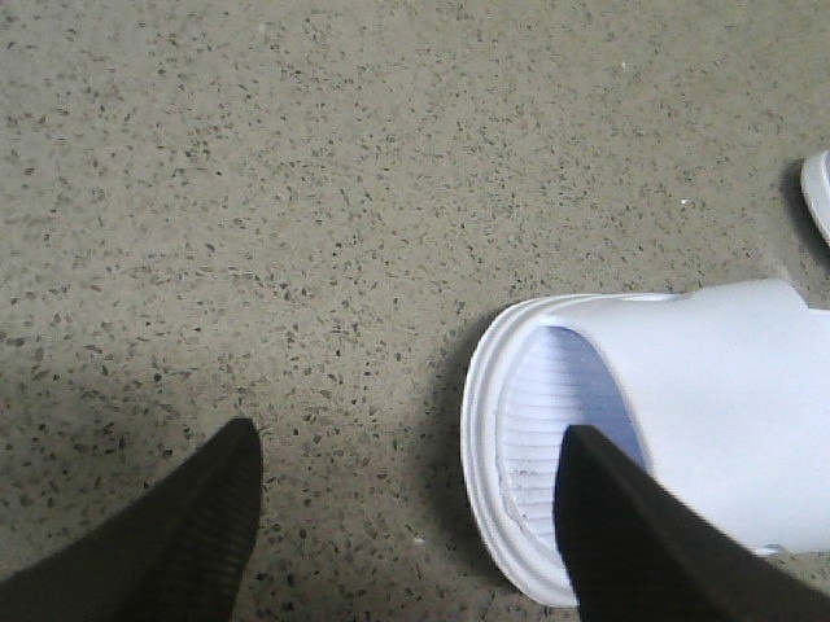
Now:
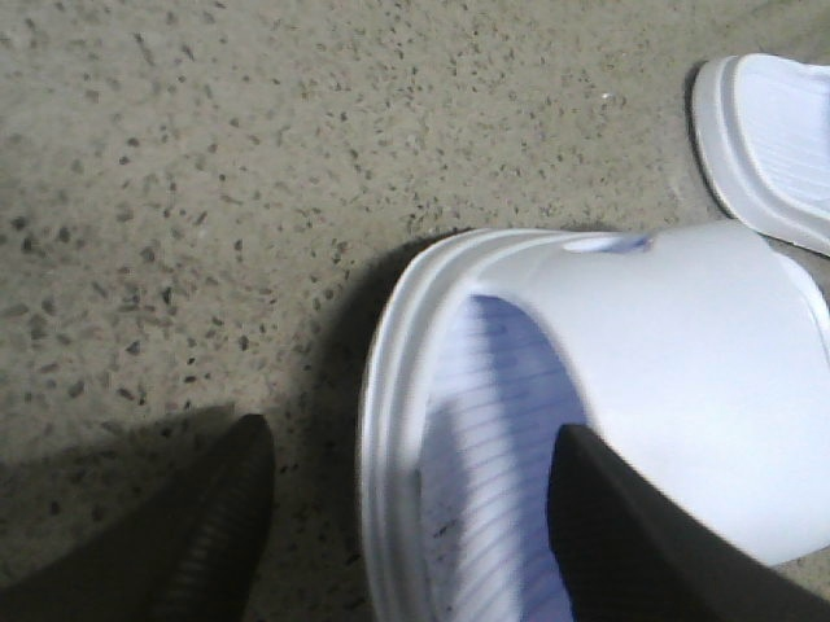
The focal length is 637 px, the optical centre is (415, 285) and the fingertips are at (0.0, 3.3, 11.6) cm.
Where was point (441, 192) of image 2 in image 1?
[536, 271]
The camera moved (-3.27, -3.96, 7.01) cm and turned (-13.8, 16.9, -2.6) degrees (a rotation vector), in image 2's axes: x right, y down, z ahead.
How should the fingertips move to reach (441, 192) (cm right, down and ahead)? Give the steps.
Match in image 1: (536, 271)
Lens distortion: small
Without the rotation = (536, 271) rotated by (13.8, -16.9, 2.6) degrees = (351, 115)
Disparity in x = 351 - 441 = -90 px
Pixels from centre = 351 - 415 = -64 px
Depth = (focal length * move right - pixels from centre * move ahead) / disparity = (637 * (-3.27) - (-64) * 7.01) / (-90) = (-2082.99 - (-448.64)) / (-90) = -1634.35 / (-90) = 18.2 cm
Right of the camera = (x - centre x) * depth / focal length = (441 - 415) * 18.2 / 637 = 0.7 cm
Down from the camera = (y - centre y) * depth / focal length = (192 - 285) * 18.2 / 637 = -2.7 cm
Offset = (right, down, depth) - fingertips = (0.7, -2.7, 18.2) - (0.0, 3.3, 11.6) = (0.7, -6.0, 6.6) cm
Would the fingertips close on that exact spot? no
